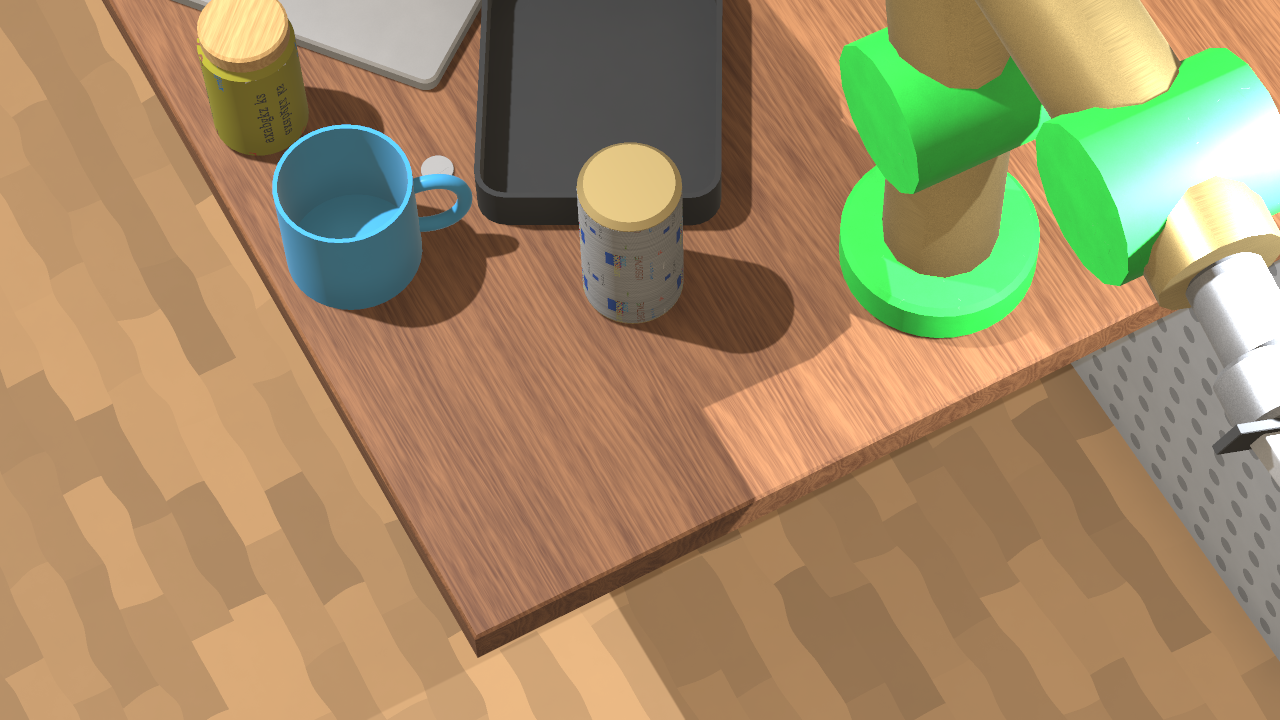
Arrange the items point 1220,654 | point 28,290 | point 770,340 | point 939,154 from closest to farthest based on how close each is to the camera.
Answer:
point 939,154, point 770,340, point 1220,654, point 28,290

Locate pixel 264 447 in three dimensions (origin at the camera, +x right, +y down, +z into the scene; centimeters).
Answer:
(-34.8, 8.1, 318.6)

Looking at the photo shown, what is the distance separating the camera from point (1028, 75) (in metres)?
1.90

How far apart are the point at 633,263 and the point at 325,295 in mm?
213

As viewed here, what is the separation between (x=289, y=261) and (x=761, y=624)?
3.157 feet

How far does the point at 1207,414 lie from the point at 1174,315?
96 millimetres

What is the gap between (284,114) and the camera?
227.1 centimetres

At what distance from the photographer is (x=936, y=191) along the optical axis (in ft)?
6.96

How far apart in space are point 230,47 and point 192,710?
995 mm

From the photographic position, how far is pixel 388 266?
2217mm

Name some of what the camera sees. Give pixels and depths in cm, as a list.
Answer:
- coin (437, 166): 229.8 cm
- can (631, 232): 213.5 cm

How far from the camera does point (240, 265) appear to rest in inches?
129.31

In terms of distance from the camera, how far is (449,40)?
2.34 m

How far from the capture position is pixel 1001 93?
2.04m

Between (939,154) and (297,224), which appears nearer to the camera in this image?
(939,154)

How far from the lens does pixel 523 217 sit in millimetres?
2268

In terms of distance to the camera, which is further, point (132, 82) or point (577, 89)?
point (132, 82)

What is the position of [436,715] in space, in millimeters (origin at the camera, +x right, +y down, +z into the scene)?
(-181, 315, 3049)
